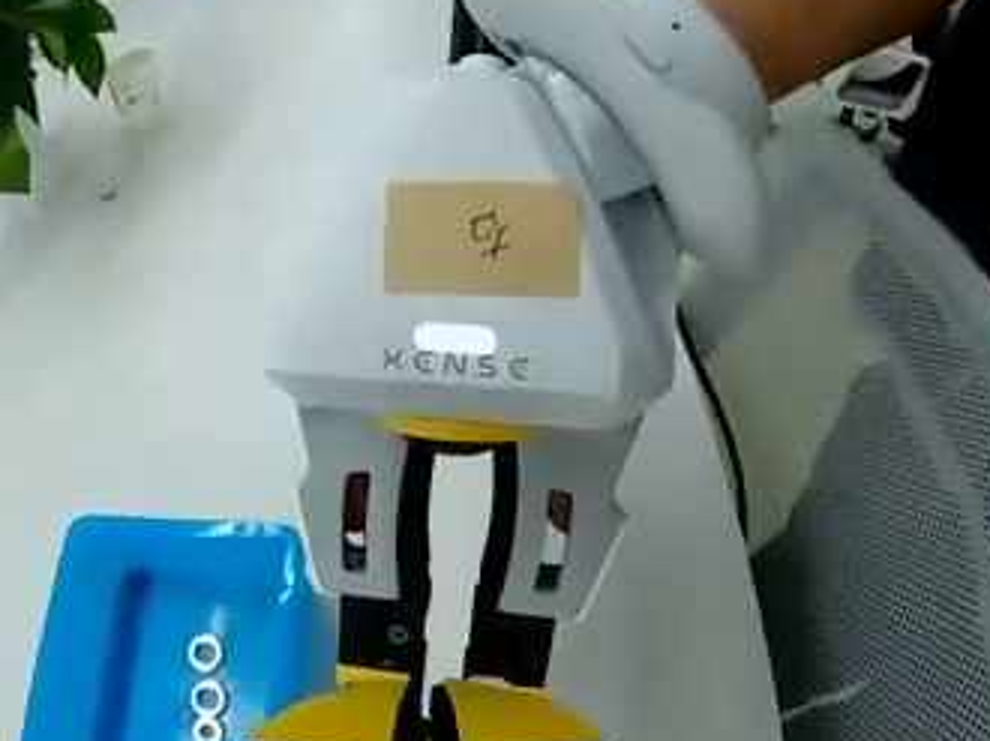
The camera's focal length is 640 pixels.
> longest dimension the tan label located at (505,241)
2.6 cm.
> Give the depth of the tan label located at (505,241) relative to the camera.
8.1 cm.
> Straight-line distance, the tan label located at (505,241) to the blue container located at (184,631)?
28.1 cm.
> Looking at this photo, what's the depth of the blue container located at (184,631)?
28.8 cm.
